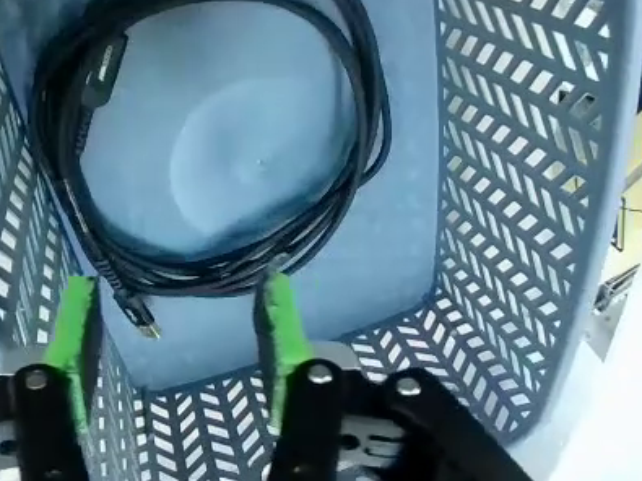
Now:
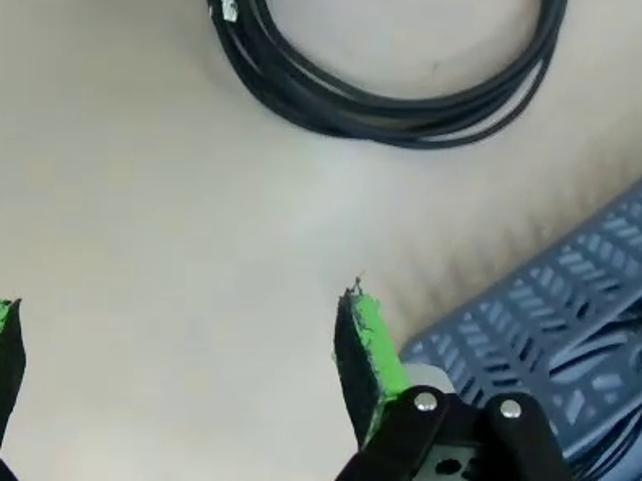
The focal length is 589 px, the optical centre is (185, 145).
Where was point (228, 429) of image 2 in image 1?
out of view
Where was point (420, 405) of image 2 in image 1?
on the gripper
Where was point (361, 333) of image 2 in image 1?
on the gripper
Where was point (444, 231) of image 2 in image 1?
out of view
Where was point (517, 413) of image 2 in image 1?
on the gripper
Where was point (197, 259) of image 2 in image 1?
out of view
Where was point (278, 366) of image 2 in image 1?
out of view
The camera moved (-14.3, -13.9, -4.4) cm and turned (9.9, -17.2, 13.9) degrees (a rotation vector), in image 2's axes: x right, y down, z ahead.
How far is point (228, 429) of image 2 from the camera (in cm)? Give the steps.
In image 1: out of view, so can't triangulate
Estimated depth ≈ 30.5 cm
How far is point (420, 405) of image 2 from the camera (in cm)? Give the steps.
In image 1: it moves with the camera, so can't triangulate
Estimated depth ≈ 10.5 cm
